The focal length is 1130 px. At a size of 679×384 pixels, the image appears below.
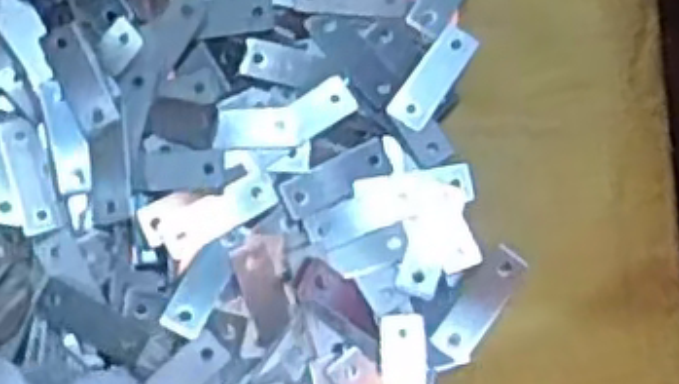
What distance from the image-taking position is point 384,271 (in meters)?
0.339

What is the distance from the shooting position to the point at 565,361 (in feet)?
1.107

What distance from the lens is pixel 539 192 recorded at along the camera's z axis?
34.3cm

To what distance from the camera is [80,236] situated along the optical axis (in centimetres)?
33.3

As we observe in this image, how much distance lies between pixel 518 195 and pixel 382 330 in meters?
0.057

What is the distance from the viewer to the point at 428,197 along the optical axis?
0.345 metres

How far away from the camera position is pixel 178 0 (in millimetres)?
344

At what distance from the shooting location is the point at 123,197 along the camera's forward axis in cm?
33.6

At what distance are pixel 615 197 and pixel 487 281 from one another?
1.89 inches

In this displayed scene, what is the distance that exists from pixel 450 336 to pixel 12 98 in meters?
0.150

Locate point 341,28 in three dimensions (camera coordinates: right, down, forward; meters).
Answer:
(0.001, -0.051, 0.350)

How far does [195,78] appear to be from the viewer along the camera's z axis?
0.342 metres

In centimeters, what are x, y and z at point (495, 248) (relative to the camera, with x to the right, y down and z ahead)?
(4.7, 1.7, 34.0)

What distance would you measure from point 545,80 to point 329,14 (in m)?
0.070

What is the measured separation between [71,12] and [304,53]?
7.3 cm

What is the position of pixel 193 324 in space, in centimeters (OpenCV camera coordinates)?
(-4.1, 3.7, 32.7)

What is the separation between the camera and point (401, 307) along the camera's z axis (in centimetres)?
33.8

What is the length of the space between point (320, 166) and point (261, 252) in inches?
1.24
